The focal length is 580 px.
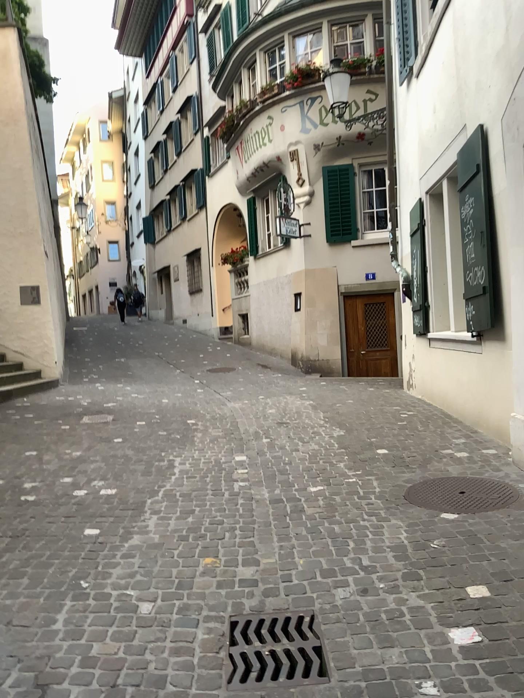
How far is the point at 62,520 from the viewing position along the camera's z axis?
3.54 meters

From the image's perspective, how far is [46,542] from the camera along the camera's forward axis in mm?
3217

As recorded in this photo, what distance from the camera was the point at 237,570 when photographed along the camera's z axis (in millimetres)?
2885

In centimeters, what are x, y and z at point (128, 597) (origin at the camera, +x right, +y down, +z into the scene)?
(-60, 115, 261)

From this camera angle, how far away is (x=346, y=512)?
357 centimetres

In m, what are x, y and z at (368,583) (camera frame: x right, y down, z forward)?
(0.50, 1.12, 2.68)

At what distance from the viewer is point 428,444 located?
492cm

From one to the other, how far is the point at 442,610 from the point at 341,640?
47 centimetres

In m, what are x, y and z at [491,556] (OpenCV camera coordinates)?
(1.12, 1.05, 2.83)

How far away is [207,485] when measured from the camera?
164 inches

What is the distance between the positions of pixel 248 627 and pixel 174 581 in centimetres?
52

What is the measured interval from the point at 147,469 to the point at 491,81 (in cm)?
394

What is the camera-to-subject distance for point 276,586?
8.91ft

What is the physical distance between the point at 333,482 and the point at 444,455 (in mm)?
1041

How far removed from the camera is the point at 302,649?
223cm

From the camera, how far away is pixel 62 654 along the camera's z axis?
2.19 meters
